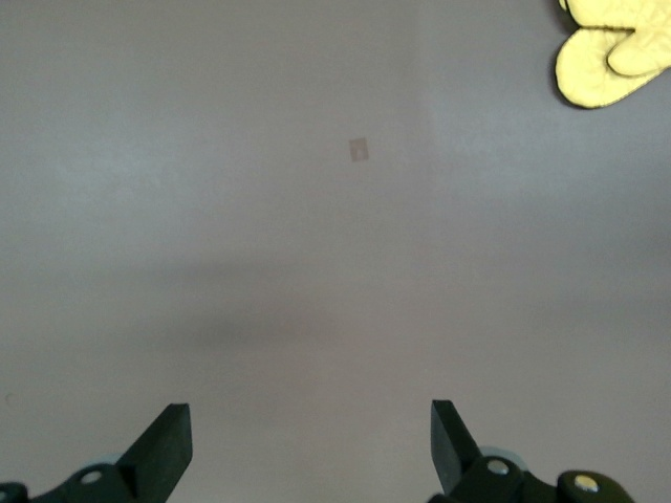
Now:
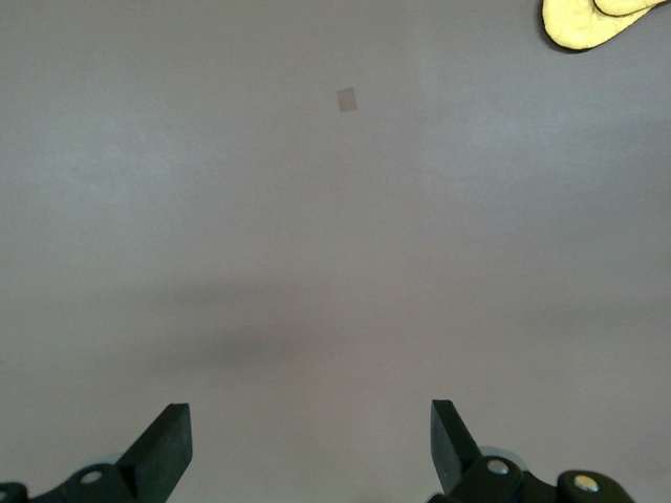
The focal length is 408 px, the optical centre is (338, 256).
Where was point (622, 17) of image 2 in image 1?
[635, 77]
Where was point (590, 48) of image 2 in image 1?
[602, 106]
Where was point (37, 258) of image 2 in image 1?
[49, 294]
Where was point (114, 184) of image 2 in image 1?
[127, 225]
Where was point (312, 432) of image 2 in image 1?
[317, 470]
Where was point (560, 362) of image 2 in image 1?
[563, 410]
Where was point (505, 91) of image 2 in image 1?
[517, 145]
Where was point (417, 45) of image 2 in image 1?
[431, 97]
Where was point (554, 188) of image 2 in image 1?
[562, 241]
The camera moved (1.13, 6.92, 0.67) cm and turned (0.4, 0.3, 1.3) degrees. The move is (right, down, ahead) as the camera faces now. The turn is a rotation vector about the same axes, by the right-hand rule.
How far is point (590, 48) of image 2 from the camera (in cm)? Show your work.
Match in image 1: (602, 106)
Lens distortion: small
With the camera's turn undone = (602, 106) rotated by (-0.4, -0.3, -1.3) degrees = (595, 104)
Parallax in y = 104 − 48 = 56 px
Pixels from centre = 104 − 256 = -152 px
Depth = (focal length × move down − pixels from centre × move ahead) ÷ parallax = (408 × 6.92 − (-152) × 0.67) ÷ 56 = (2823.36 − (-101.84)) ÷ 56 = 2925.2 ÷ 56 = 52.2 cm
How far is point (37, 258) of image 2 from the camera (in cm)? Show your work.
Match in image 1: (49, 294)
Lens distortion: small
With the camera's turn undone = (49, 294) rotated by (-0.4, -0.3, -1.3) degrees = (47, 304)
Parallax in y = 304 − 258 = 46 px
Pixels from centre = 304 − 256 = 48 px
Depth = (focal length × move down − pixels from centre × move ahead) ÷ parallax = (408 × 6.92 − 48 × 0.67) ÷ 46 = (2823.36 − 32.16) ÷ 46 = 2791.2 ÷ 46 = 60.7 cm
